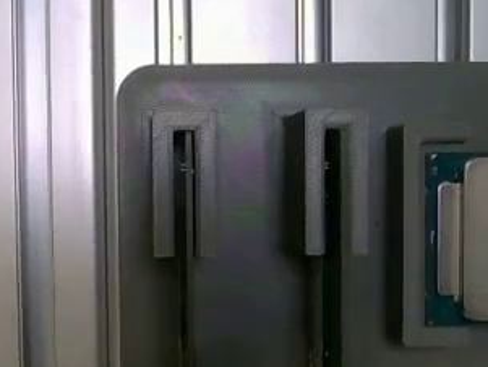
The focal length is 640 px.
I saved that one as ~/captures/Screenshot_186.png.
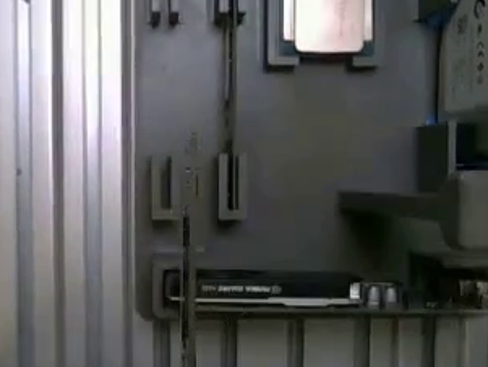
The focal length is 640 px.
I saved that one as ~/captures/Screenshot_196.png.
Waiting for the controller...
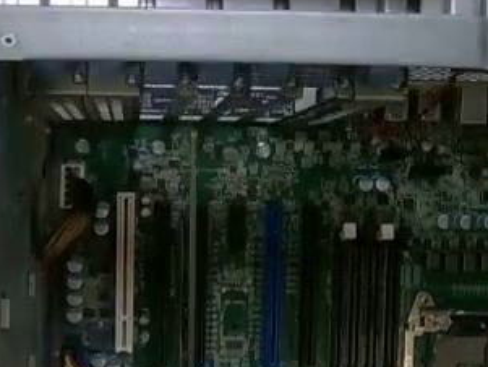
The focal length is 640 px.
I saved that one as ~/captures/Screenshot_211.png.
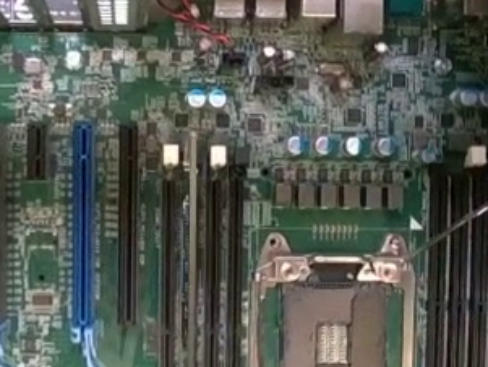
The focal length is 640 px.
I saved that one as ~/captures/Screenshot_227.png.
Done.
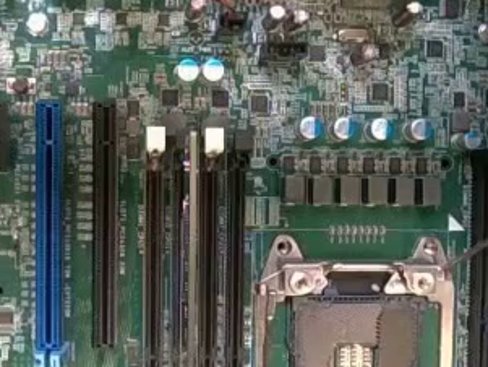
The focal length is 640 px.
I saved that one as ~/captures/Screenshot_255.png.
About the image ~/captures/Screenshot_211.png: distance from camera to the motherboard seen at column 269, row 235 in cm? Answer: 36.1
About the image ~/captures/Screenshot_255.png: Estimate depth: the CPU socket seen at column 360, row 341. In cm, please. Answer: 25.1
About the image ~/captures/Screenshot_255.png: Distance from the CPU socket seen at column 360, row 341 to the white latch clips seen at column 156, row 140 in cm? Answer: 11.0
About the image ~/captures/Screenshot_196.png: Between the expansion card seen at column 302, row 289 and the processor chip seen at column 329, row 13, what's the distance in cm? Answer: 15.6
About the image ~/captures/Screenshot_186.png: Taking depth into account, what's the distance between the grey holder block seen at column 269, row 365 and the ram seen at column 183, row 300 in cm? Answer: 3.0
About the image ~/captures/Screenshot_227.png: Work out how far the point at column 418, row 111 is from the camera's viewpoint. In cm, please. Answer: 31.4
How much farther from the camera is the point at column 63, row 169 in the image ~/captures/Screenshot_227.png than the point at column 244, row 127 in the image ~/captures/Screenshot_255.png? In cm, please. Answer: 3.9
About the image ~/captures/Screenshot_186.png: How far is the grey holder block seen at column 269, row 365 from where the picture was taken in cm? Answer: 17.6
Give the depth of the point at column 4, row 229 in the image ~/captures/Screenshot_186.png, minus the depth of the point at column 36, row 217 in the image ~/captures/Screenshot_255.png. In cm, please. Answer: -5.0
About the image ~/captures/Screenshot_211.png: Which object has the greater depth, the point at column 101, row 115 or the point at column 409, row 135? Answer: point at column 409, row 135
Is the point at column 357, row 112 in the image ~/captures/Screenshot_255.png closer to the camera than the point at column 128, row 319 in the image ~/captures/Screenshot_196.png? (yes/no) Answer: yes
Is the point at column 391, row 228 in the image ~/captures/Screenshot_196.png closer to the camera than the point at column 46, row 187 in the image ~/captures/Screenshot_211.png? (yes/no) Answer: no
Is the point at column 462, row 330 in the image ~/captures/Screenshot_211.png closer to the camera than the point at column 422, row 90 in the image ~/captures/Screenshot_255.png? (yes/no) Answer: no
